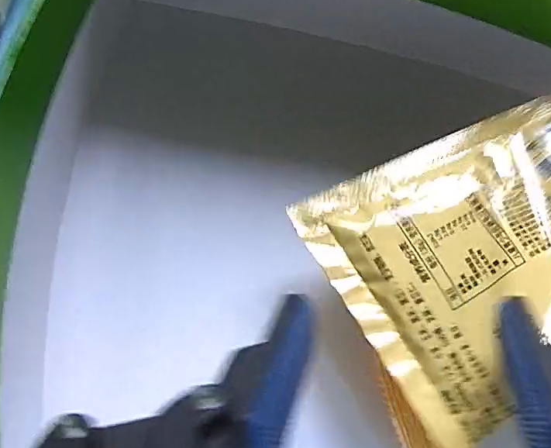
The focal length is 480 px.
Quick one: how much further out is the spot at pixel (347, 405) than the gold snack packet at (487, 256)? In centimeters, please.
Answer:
3.1 cm
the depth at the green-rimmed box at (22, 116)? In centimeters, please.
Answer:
10.9 cm
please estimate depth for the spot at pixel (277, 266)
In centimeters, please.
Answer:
16.6 cm
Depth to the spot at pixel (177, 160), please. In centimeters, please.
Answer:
17.0 cm
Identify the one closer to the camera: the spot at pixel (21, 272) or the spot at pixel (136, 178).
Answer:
the spot at pixel (21, 272)
